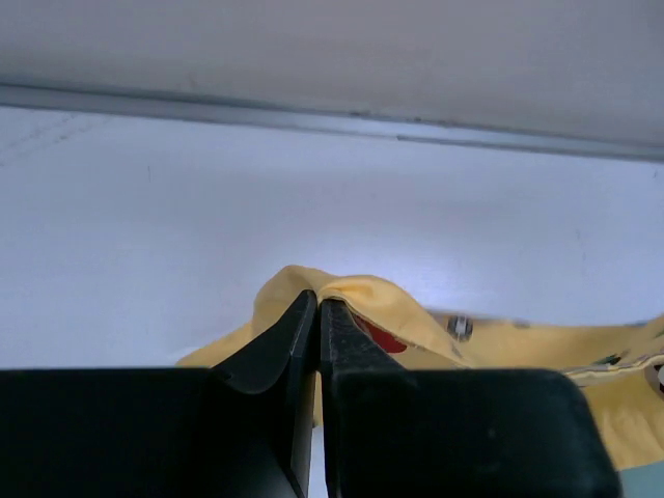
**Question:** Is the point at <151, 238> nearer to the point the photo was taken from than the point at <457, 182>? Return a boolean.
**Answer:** true

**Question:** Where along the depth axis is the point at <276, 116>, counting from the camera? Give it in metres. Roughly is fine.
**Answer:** 0.50

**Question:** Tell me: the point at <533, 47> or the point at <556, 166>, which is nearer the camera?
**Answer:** point at <533, 47>

